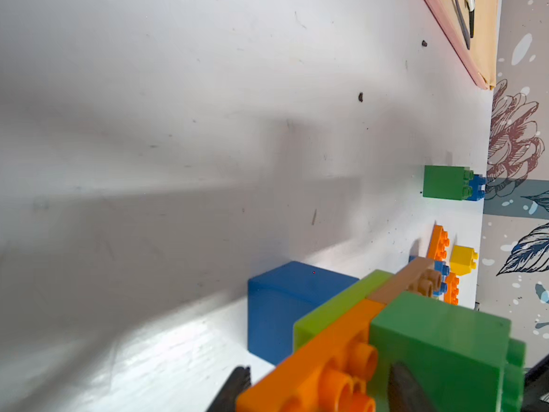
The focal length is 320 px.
The gripper needs to line up with the lime brick located at 331,310; what side-to-side move does that take?
Answer:
0.005 metres to the right
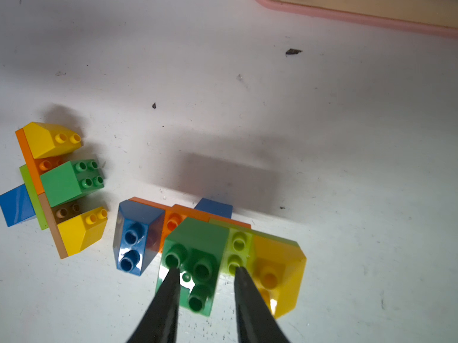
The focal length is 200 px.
The gripper needs to line up with the blue brick located at 135,234; what side-to-side move does that take?
Answer:
0.041 metres to the left
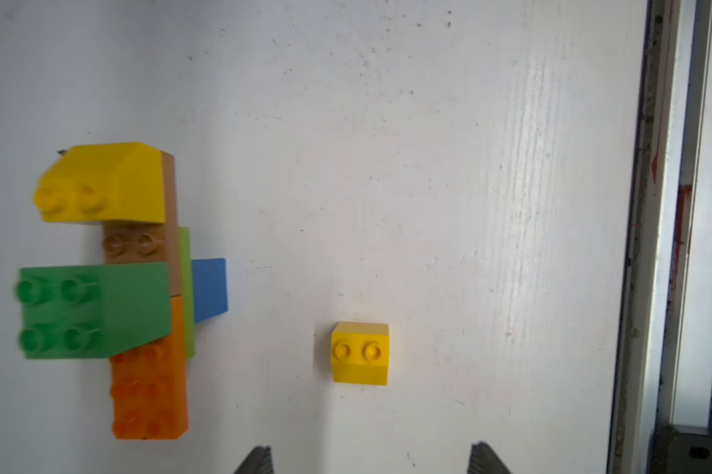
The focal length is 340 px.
The gripper needs to line up with the small yellow brick located at 360,354; what side-to-side move does that take?
Answer:
0.003 metres to the left
